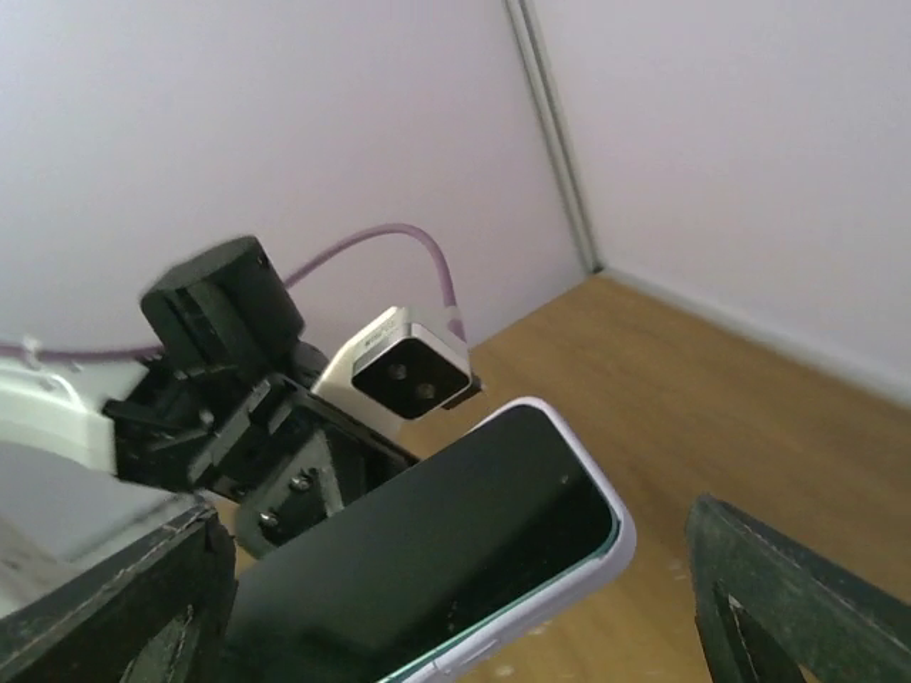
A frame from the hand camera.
how far is the phone seen at <498, 532> away from the gripper tips
(in inches) Answer in a sentence. Answer: That's about 2.6 in.
